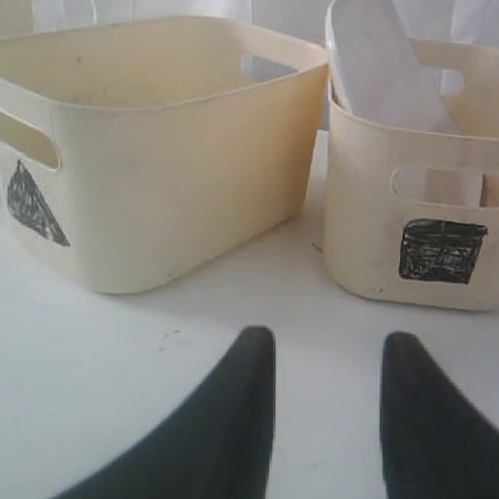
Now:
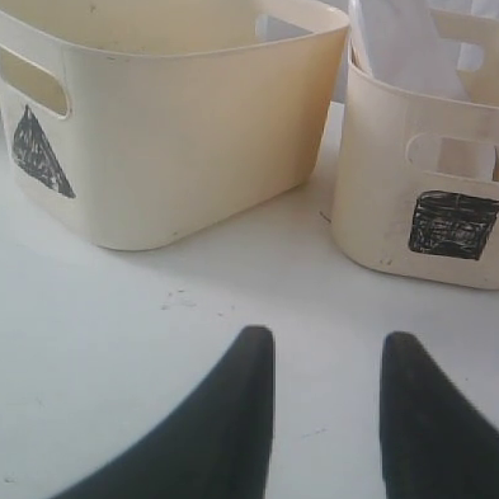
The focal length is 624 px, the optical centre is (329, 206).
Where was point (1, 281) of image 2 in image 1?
[1, 333]
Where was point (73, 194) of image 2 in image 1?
[67, 243]
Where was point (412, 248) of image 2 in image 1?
[402, 275]
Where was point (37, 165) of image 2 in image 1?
[31, 216]
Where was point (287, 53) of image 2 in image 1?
[269, 94]
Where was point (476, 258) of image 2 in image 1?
[466, 281]
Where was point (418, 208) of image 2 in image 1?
[405, 237]
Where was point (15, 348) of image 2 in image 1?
[17, 400]
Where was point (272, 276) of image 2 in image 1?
[267, 311]
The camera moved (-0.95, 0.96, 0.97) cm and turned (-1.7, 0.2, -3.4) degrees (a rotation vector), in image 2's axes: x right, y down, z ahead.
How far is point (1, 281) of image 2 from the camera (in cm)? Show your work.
Match in image 1: (1, 333)
Lens distortion: small
With the camera's turn undone = (1, 333) rotated by (1.7, -0.2, 3.4) degrees = (-6, 294)
Shift in y = 294 - 281 = 13 px
Pixels from centre = 294 - 206 = 88 px
Depth = (focal length · move down - pixels from centre · move ahead) / shift = (624 · 0.96 - 88 · 0.97) / 13 = (599.04 - 85.36) / 13 = 513.68 / 13 = 39.5 cm
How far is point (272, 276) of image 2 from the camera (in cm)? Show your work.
Match in image 1: (267, 311)
Lens distortion: small
With the camera's turn undone = (267, 311) rotated by (1.7, -0.2, 3.4) degrees = (260, 288)
Shift in x = 260 - 272 = -12 px
Pixels from centre = 260 - 329 = -69 px
Depth = (focal length · move right - pixels from centre · move ahead) / shift = (624 · (-0.95) - (-69) · 0.97) / (-12) = (-592.8 - (-66.93)) / (-12) = -525.87 / (-12) = 43.8 cm
